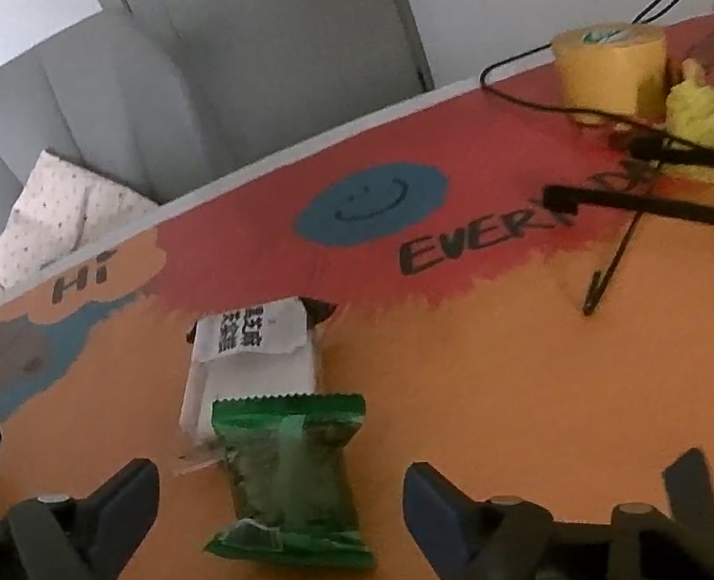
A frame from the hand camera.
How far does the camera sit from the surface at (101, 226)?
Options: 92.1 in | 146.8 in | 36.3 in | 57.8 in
36.3 in
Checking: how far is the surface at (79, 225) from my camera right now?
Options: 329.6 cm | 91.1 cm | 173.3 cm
91.1 cm
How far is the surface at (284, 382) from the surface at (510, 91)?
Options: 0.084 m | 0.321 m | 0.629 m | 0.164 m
0.321 m
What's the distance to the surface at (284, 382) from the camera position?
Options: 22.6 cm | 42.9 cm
22.6 cm
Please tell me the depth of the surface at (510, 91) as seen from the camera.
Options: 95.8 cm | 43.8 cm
43.8 cm
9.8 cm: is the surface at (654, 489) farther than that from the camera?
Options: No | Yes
Yes
